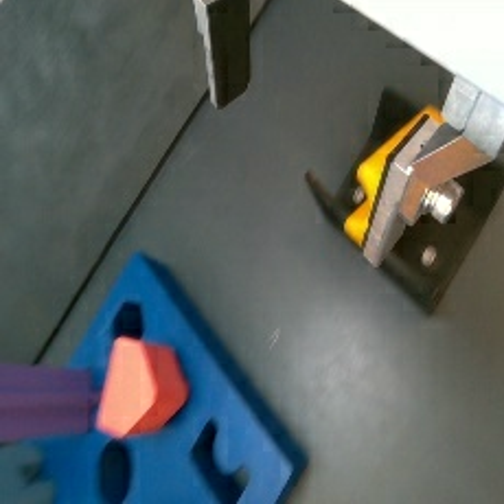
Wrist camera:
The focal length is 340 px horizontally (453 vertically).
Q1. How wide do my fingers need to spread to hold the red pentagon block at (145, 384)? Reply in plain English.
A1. That'd be about 6.1 centimetres.

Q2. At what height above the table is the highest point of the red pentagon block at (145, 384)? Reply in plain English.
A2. Its top is 10.0 centimetres up.

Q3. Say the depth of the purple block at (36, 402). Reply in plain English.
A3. Around 27.5 centimetres.

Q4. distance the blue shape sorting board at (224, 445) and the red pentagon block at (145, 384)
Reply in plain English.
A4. About 7.4 centimetres apart.

